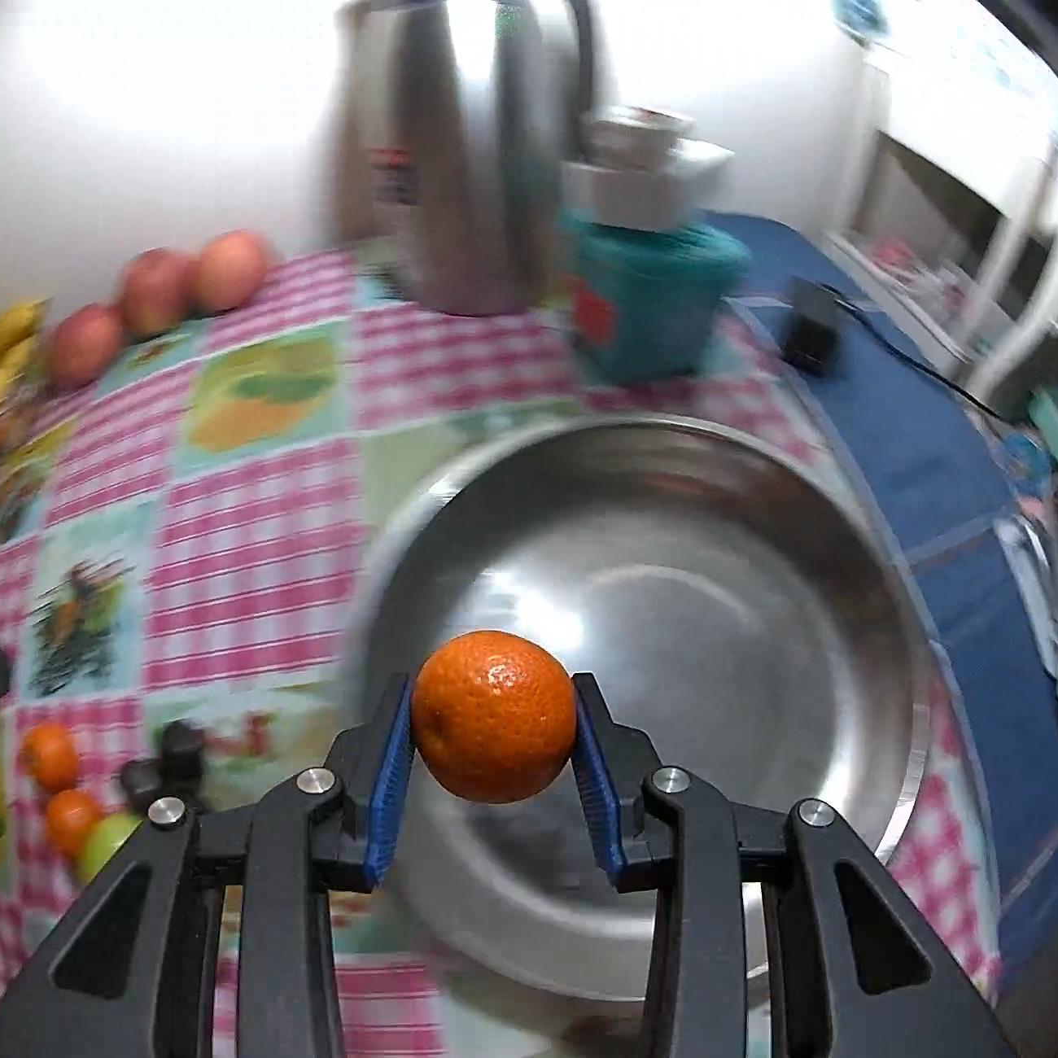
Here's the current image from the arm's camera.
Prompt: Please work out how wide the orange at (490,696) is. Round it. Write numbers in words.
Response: four centimetres

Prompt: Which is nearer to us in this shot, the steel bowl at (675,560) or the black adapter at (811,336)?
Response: the steel bowl

